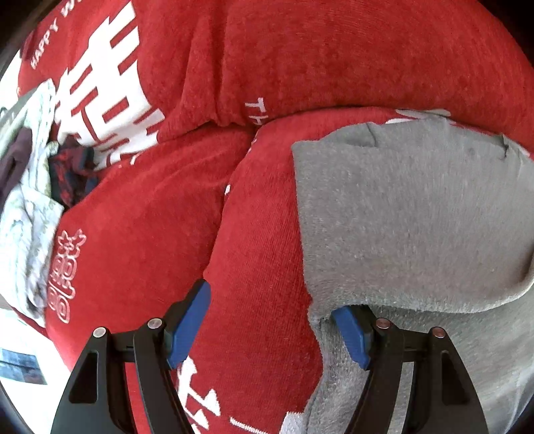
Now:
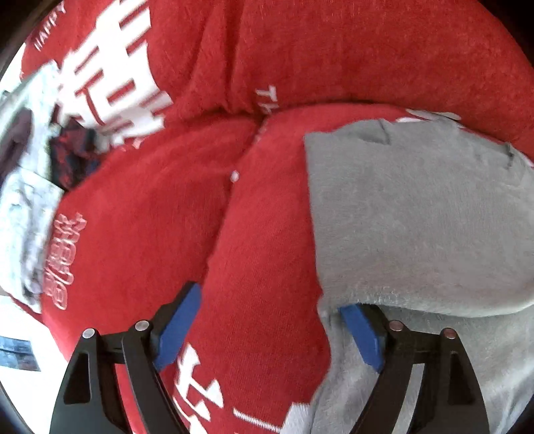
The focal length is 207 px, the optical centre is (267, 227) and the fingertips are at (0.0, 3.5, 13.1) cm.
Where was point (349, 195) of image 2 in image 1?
[336, 200]
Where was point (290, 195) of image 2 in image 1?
[280, 202]
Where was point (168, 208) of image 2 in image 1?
[165, 221]
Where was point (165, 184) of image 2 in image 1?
[160, 197]
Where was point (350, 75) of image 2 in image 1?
[336, 79]
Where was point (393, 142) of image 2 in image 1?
[381, 144]
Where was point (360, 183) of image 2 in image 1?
[348, 187]
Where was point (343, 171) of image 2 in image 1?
[331, 176]
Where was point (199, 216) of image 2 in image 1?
[194, 228]
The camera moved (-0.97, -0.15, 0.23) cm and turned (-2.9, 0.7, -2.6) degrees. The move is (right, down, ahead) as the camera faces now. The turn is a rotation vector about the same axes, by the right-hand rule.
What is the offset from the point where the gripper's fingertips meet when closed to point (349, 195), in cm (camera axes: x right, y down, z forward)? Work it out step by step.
Same point in image 1: (336, 200)
Lens distortion: too large to triangulate
Depth ~ 13.9 cm
Right of the camera ~ 5.9 cm
Down from the camera ~ -2.3 cm
Offset = (right, down, depth) - fingertips = (5.9, -2.3, 13.9) - (0.0, 3.5, 13.1) = (5.9, -5.8, 0.8) cm
Is that point where the fingertips would close? no
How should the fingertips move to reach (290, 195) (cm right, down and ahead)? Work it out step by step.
Same point in image 1: (280, 202)
Lens distortion: small
Without the rotation = (280, 202) rotated by (2.9, -0.7, 2.6) degrees = (279, 192)
Shift in x = 279 - 290 = -11 px
Pixels from centre = 279 - 267 = 12 px
Depth = (focal length * move right - pixels from centre * move ahead) / shift = (207 * (-0.97) - 12 * 0.23) / (-11) = (-200.79 - 2.76) / (-11) = -203.55 / (-11) = 18.5 cm
Right of the camera = (x - centre x) * depth / focal length = (290 - 267) * 18.5 / 207 = 2.1 cm
Down from the camera = (y - centre y) * depth / focal length = (195 - 227) * 18.5 / 207 = -2.9 cm
Offset = (right, down, depth) - fingertips = (2.1, -2.9, 18.5) - (0.0, 3.5, 13.1) = (2.1, -6.4, 5.4) cm
Is that point where the fingertips would close? no
